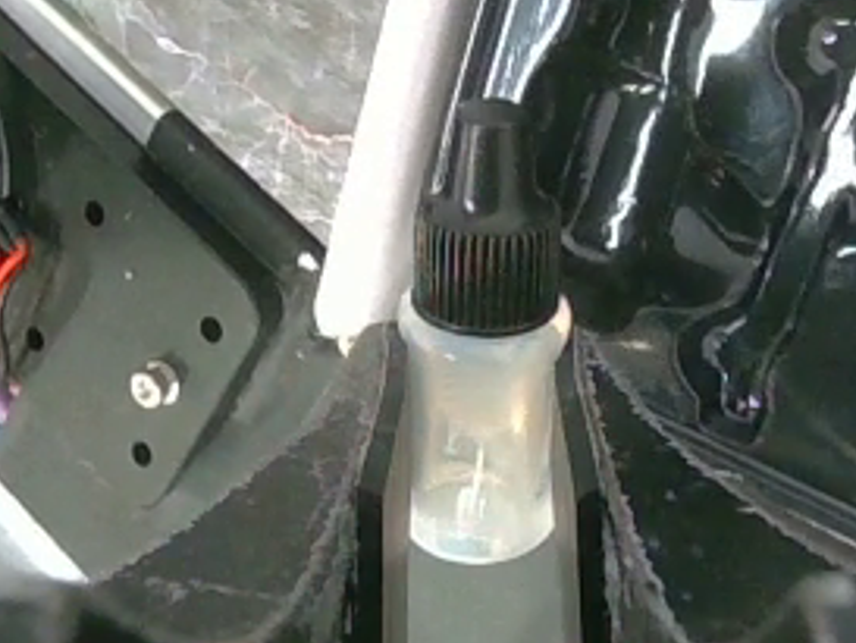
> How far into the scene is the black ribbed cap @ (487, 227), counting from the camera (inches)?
5.1
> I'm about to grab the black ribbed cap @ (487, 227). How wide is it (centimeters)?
1.5
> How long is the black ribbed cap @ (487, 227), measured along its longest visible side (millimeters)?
25
